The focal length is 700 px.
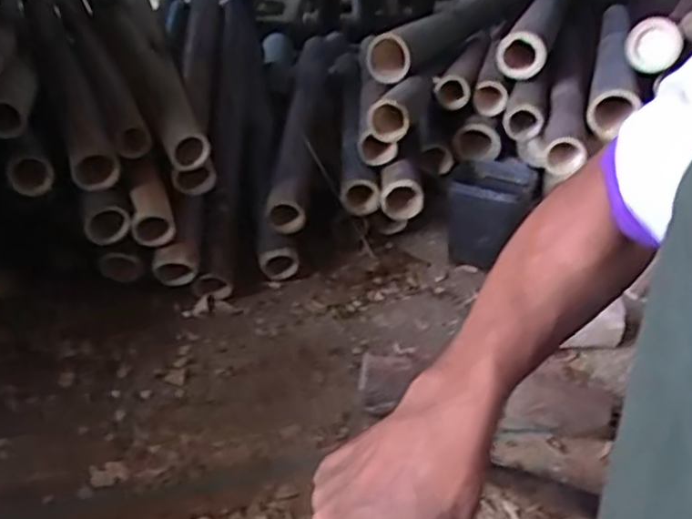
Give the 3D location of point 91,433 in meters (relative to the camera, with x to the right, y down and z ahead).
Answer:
(-0.267, 0.183, 0.722)

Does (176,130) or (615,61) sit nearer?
(176,130)

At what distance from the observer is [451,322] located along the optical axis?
2.914 ft

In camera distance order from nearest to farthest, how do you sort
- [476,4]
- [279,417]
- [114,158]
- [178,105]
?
1. [279,417]
2. [114,158]
3. [178,105]
4. [476,4]

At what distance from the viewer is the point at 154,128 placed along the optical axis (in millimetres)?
1092

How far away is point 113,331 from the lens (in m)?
0.851

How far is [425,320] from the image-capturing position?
89.2cm

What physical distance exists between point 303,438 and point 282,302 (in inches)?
9.51

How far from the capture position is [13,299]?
0.898 metres

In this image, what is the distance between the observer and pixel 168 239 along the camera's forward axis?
848 millimetres

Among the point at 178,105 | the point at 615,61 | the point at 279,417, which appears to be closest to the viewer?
the point at 279,417

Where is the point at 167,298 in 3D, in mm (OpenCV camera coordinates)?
(-231, 50, 895)

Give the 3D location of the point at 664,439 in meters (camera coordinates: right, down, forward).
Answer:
(0.164, 0.093, 0.362)

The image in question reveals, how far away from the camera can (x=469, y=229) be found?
0.933 m

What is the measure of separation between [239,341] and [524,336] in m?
0.503

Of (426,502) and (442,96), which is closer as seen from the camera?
(426,502)

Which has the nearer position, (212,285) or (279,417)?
(279,417)

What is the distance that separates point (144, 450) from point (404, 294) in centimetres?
39.7

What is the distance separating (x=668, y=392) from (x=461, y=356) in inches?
4.26

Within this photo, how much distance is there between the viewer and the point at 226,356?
2.684ft

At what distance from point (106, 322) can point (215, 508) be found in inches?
12.77

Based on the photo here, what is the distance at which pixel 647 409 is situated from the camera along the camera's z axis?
0.367m

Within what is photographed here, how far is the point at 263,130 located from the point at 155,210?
40.9 cm
